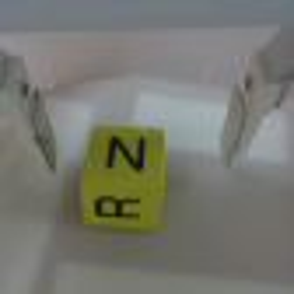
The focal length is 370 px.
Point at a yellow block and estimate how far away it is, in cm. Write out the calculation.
Position in the image: (127, 176)
Edge pixels: (122, 127), (122, 225)
Apparent size = 225 - 127 = 98 px
Real size ≈ 4.4 cm
Distance from the camera = focal length × real size / apparent size = 370 × 4.4 / 98 = 16.6 cm
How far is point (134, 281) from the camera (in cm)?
15.6
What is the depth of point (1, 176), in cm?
18.9
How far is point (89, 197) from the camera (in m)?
0.157
